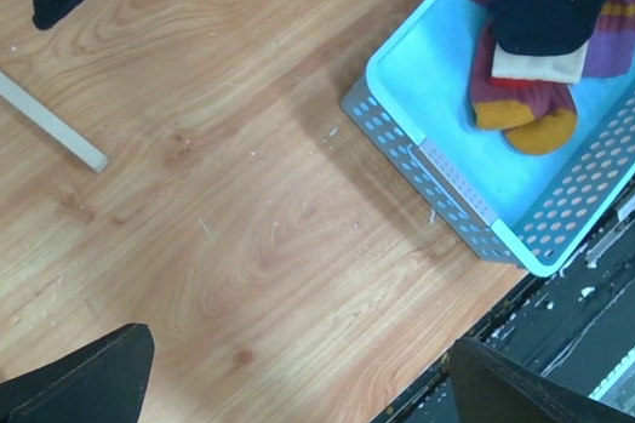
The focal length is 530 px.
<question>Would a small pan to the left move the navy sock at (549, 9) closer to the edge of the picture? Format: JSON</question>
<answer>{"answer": "yes"}</answer>
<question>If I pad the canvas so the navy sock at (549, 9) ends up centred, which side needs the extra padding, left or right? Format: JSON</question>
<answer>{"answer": "right"}</answer>
